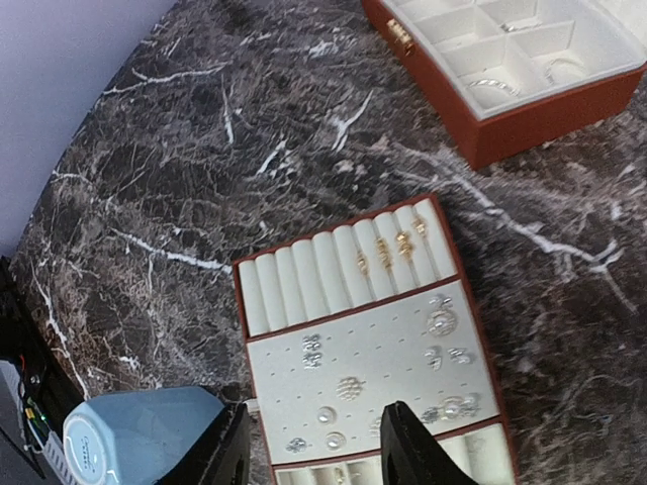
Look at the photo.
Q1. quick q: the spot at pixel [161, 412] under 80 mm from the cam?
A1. no

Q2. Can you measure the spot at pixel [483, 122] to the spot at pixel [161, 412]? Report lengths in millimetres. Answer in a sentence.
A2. That's roughly 272 mm.

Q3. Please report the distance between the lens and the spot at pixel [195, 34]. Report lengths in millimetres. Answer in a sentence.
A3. It's about 437 mm away.

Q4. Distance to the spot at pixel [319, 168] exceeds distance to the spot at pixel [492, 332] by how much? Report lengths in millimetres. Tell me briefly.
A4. Looks like 82 mm.

